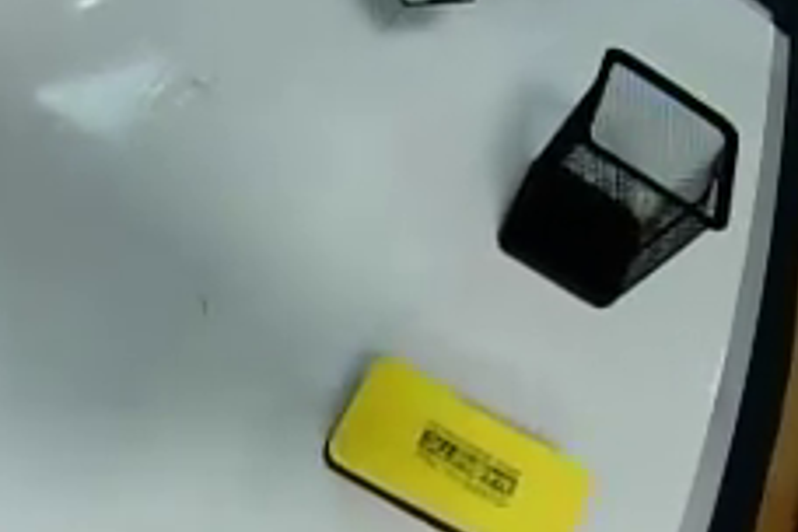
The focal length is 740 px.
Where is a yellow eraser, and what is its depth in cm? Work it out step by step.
Pixel: (488, 481)
Opposite edges: (350, 405), (577, 531)
Size in the image = √((577 - 350)² + (531 - 405)²) = 260 px
True size ≈ 11.1 cm
Depth = focal length × true size / size in the image = 740 × 11.1 / 260 = 31.6 cm
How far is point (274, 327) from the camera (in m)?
0.329
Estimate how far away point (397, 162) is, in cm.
37.8
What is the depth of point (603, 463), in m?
0.347
